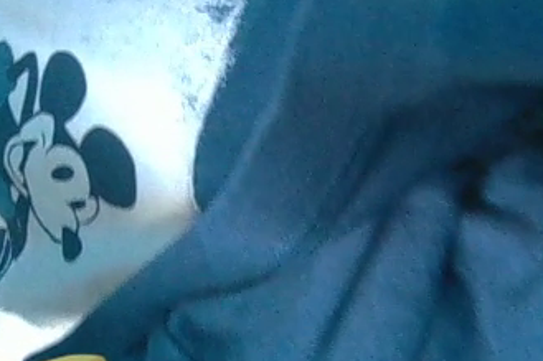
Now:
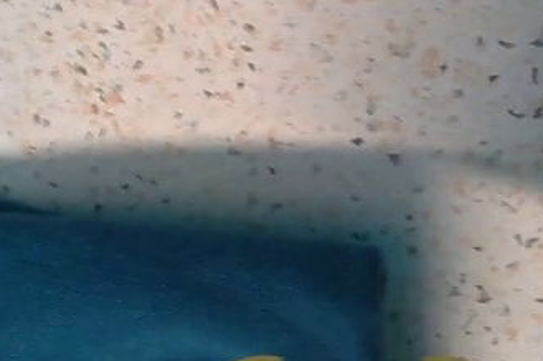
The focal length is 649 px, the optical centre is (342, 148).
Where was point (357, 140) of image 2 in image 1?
out of view
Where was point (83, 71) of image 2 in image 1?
out of view
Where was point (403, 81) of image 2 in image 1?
out of view
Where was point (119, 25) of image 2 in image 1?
out of view
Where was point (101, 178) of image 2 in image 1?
out of view
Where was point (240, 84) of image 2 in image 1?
out of view
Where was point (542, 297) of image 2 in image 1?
out of view
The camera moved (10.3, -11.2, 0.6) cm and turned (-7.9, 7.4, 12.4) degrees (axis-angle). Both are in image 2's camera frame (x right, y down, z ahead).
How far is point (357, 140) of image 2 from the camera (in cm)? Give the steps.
Match in image 1: out of view, so can't triangulate
Depth ≈ 13.2 cm
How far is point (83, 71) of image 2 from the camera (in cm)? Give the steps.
Match in image 1: out of view, so can't triangulate
Depth ≈ 15.5 cm
